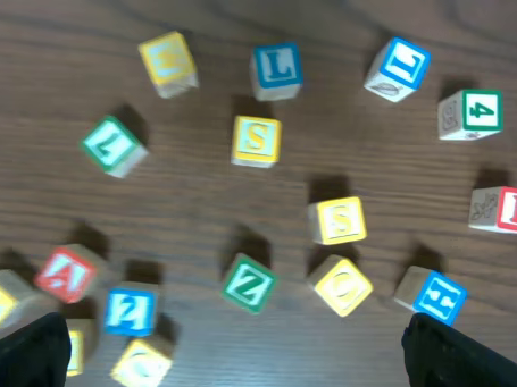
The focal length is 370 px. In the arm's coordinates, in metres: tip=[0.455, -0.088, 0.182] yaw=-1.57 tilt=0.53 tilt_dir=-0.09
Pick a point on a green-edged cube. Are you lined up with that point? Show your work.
Green-edged cube: pixel (251, 279)
Where the gripper would land: (218, 267)
Gap right in the image: about 0.022 m
Gap up in the image: about -0.005 m
Image right, in the arm's axes = (cos(yaw), sin(yaw)) = (cos(-1.57), sin(-1.57)) = (0.001, -1.000)
Image up, in the arm's axes = (-sin(yaw), cos(yaw)) = (1.000, 0.001)
Move = gap right * image right + gap up * image up = 0.022 * (0.001, -1.000) + (-0.005) * (1.000, 0.001) = (-0.005, -0.022) m
Target = tip + move = (0.455, -0.088) + (-0.005, -0.022) = (0.450, -0.110) m
Length of the move = sqrt((-0.005)^2 + (-0.022)^2) = 0.023 m
Lined up (within 0.02 m)? 0.023 >= 0.02, so no
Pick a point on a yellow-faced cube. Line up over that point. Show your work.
Yellow-faced cube: pixel (257, 131)
Where the gripper would land: (218, 267)
Gap right in the image: about 0.025 m
Gap up in the image: about 0.097 m
Image right, in the arm's axes = (cos(yaw), sin(yaw)) = (cos(-1.57), sin(-1.57)) = (0.001, -1.000)
Image up, in the arm's axes = (-sin(yaw), cos(yaw)) = (1.000, 0.001)
Move = gap right * image right + gap up * image up = 0.025 * (0.001, -1.000) + 0.097 * (1.000, 0.001) = (0.097, -0.025) m
Target = tip + move = (0.455, -0.088) + (0.097, -0.025) = (0.552, -0.113) m
Length of the move = sqrt(0.097^2 + (-0.025)^2) = 0.100 m
Lined up already (within 0.02 m)? 0.100 >= 0.02, so no
